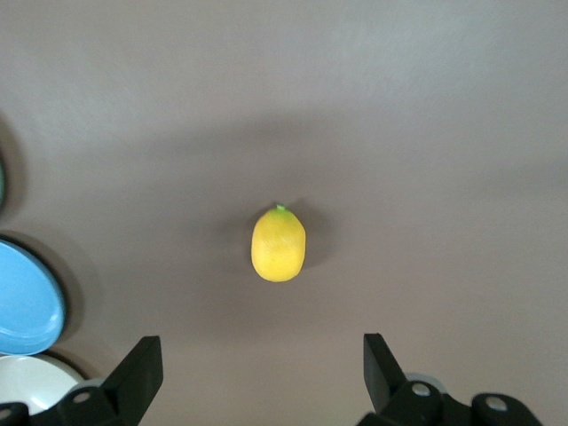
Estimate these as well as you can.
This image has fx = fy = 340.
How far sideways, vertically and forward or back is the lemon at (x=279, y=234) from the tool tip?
Right: 0.5 cm, up: 1.4 cm and forward: 20.7 cm
